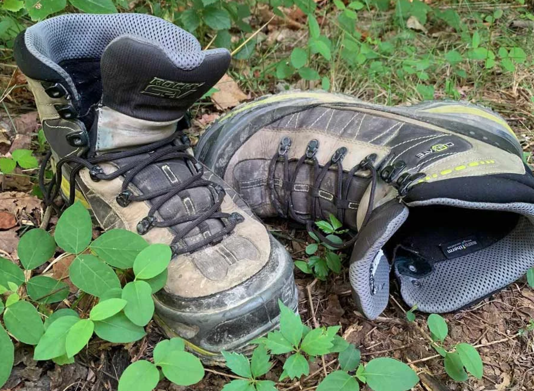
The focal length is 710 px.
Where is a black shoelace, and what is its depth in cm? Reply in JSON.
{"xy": [167, 193], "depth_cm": 56.5}
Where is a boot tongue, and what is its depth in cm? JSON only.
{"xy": [150, 89], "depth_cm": 52.9}
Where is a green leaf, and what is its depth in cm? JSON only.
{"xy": [118, 247], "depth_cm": 49.7}
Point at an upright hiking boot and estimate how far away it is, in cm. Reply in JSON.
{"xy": [155, 168], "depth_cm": 57.5}
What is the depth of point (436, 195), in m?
0.52
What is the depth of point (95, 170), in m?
0.56
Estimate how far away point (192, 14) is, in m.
0.77
